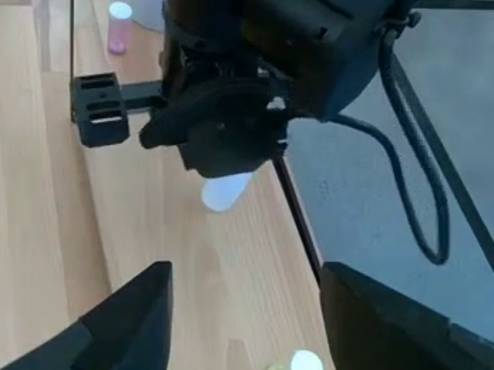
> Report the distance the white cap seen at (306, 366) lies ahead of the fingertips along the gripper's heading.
0.187 m
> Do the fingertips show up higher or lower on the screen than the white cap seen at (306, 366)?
higher
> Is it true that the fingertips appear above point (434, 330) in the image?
yes
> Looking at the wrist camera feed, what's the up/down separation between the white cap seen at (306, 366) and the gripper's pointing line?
0.185 m down
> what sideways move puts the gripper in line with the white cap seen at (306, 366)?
0.072 m to the right
